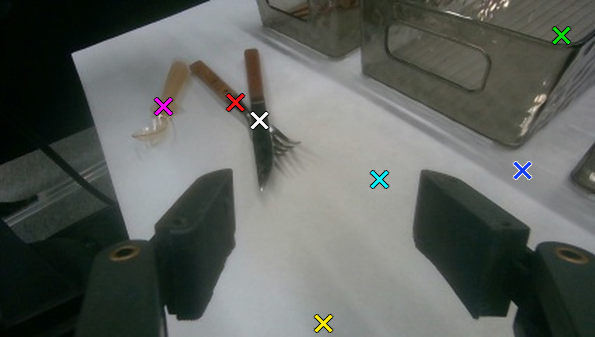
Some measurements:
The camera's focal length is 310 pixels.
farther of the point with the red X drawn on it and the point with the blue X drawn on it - the point with the red X drawn on it
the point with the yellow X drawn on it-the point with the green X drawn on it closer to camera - the point with the yellow X drawn on it
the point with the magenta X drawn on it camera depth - 30.6 centimetres
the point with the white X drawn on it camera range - 26.0 centimetres
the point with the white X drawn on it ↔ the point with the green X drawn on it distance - 27.8 centimetres
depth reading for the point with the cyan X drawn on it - 21.1 centimetres
